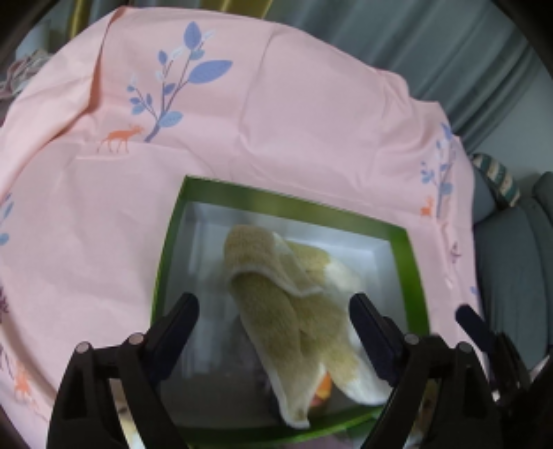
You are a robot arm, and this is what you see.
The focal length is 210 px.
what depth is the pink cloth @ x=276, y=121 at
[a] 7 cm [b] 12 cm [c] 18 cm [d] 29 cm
d
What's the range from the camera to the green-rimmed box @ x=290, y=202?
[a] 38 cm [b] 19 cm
b
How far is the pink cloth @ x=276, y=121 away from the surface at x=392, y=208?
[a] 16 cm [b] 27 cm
b
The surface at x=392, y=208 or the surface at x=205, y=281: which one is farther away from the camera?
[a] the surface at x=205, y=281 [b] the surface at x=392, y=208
b
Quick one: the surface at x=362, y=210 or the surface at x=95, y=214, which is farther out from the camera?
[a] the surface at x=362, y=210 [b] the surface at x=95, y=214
a
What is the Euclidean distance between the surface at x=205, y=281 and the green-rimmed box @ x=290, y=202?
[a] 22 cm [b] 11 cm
b
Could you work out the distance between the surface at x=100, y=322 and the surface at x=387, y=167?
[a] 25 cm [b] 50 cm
b
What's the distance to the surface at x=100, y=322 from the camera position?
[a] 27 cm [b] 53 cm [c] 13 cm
c
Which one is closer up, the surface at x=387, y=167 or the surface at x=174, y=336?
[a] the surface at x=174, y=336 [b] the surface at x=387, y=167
a
